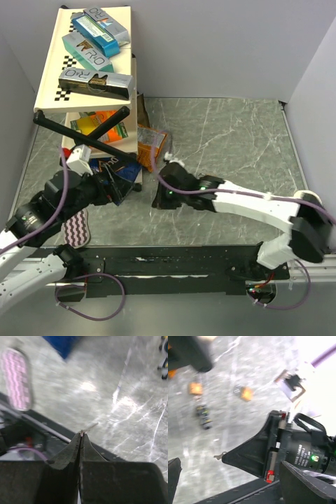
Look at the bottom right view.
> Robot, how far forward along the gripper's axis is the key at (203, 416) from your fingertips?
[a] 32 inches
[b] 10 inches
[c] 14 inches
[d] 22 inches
b
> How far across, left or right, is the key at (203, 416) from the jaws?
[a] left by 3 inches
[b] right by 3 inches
a
